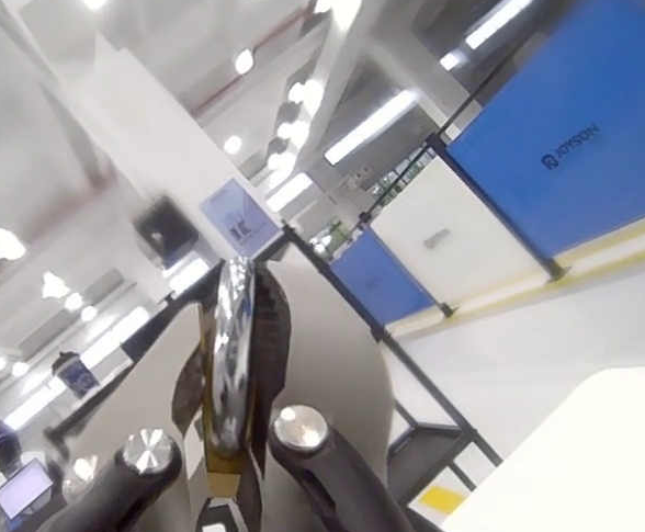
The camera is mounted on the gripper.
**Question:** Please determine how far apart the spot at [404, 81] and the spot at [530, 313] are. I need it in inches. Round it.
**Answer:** Best guess: 123 in.

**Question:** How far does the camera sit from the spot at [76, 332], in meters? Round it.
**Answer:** About 5.75 m.

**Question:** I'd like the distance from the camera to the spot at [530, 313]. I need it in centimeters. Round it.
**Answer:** 323 cm, roughly.

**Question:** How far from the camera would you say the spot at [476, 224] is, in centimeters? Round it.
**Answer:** 335 cm from the camera.

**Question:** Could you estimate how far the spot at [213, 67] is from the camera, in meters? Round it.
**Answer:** Maybe 4.51 m.

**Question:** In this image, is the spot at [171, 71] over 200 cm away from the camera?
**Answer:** yes

